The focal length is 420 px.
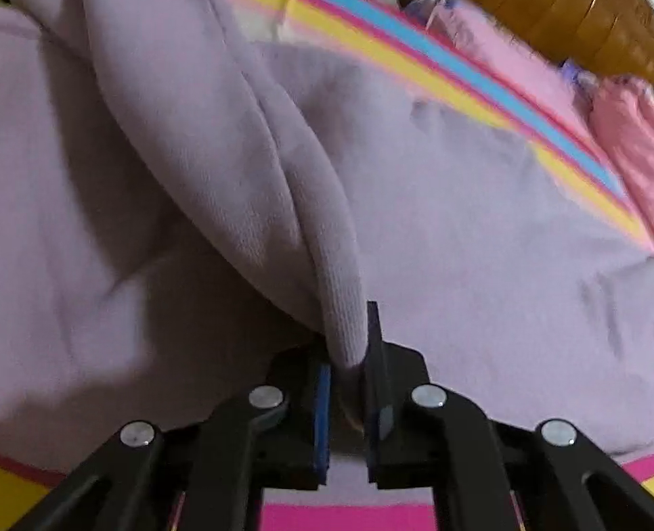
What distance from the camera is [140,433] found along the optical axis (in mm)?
72

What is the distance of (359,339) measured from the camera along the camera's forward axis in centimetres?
10.4

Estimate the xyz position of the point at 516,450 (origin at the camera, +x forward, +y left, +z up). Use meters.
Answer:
(0.073, -0.037, -0.038)

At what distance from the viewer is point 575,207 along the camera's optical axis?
356mm

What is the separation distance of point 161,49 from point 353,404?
0.14 m

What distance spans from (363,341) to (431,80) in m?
0.33

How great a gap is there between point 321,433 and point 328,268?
0.152ft

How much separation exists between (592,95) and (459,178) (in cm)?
140.2

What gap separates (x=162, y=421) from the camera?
0.382 feet

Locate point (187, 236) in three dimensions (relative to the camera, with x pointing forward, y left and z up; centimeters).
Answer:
(15.0, 5.2, 1.0)

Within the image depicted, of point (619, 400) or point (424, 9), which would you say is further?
point (424, 9)

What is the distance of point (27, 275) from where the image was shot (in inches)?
4.73

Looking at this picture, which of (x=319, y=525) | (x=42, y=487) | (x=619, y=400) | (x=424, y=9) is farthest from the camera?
(x=424, y=9)

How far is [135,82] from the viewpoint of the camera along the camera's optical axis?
5.17 inches

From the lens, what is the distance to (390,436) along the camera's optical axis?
77mm

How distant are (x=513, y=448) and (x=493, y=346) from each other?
0.15 m

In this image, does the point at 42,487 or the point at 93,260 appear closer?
the point at 42,487

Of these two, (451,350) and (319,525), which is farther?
(451,350)

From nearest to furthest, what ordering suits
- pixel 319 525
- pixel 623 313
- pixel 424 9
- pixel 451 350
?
pixel 319 525 < pixel 451 350 < pixel 623 313 < pixel 424 9

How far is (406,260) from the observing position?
20.5cm

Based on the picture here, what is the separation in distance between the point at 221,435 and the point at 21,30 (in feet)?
0.72

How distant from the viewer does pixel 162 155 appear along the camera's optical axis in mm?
128

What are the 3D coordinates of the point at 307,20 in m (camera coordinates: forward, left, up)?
(0.301, 0.018, 0.199)
